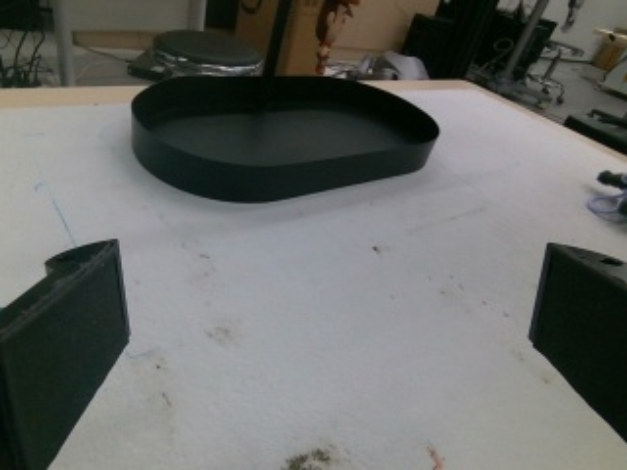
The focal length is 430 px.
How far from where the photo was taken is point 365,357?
0.712 ft

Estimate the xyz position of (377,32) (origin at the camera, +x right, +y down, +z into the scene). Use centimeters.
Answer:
(40.7, -130.9, 276.6)

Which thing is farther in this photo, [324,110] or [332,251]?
[324,110]

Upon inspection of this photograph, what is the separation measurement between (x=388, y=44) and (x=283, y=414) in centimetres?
304.3

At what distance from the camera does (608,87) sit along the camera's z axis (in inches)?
127.91

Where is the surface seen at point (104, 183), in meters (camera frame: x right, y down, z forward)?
(-0.143, -0.036, 0.282)

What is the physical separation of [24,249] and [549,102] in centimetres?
345.7

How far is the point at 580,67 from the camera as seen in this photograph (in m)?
3.380

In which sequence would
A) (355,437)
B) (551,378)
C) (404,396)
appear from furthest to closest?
(551,378) → (404,396) → (355,437)

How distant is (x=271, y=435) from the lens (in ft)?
0.560

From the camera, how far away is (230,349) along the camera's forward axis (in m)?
0.199

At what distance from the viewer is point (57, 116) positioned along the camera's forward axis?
1.120 ft

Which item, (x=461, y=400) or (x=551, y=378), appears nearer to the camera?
(x=461, y=400)

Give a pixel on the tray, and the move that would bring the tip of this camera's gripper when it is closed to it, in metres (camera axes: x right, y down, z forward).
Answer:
[194, 171], offset (-0.083, -0.051, 0.171)

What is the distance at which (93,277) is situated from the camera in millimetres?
74

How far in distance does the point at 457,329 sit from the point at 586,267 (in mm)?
183

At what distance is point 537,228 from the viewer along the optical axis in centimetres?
40.0

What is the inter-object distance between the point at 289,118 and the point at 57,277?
1.300ft
